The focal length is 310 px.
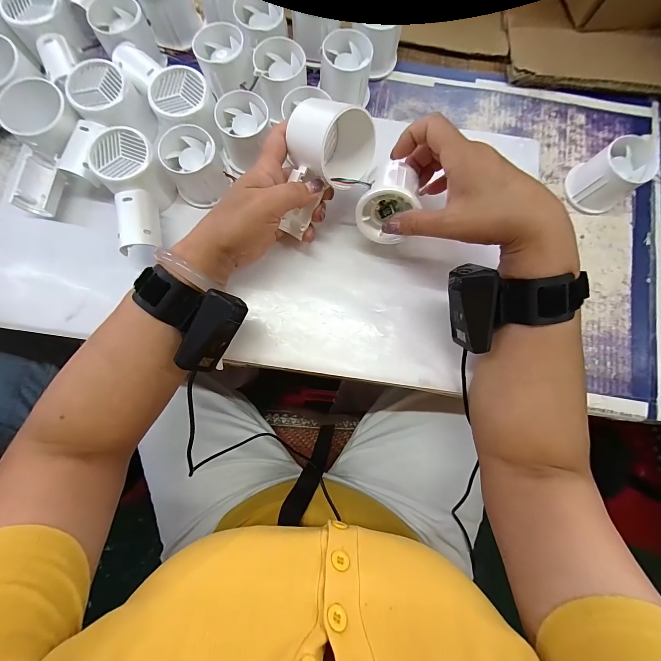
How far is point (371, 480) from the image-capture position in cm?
42.9

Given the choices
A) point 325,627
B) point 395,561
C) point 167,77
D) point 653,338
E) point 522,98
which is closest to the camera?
point 325,627

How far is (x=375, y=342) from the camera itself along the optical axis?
0.314m

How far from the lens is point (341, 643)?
0.177m

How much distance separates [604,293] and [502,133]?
209 millimetres

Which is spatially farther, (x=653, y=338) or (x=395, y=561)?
(x=653, y=338)

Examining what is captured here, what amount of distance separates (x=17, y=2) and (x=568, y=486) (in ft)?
2.154

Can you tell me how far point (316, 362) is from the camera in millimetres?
303

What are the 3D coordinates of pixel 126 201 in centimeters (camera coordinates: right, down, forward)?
(-18.4, -11.7, 28.0)

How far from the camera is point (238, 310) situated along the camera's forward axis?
244 millimetres

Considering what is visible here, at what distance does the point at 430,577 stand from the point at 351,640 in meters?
0.066

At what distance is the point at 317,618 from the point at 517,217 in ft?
0.945

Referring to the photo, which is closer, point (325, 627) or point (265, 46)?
point (325, 627)

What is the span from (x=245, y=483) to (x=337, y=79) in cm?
51.5

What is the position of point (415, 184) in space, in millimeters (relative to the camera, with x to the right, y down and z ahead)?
(80, -136, 290)

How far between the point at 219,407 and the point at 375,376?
0.298 m

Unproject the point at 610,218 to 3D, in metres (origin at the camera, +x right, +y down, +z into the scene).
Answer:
(0.306, -0.122, 0.338)

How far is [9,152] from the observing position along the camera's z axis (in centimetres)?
33.2

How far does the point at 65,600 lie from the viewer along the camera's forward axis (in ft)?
0.583

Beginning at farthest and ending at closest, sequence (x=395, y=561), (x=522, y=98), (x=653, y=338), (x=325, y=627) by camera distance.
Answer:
(x=522, y=98)
(x=653, y=338)
(x=395, y=561)
(x=325, y=627)

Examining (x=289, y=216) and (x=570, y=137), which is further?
(x=570, y=137)

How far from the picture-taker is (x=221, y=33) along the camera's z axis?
30.6 centimetres

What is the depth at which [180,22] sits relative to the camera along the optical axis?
13.17 inches
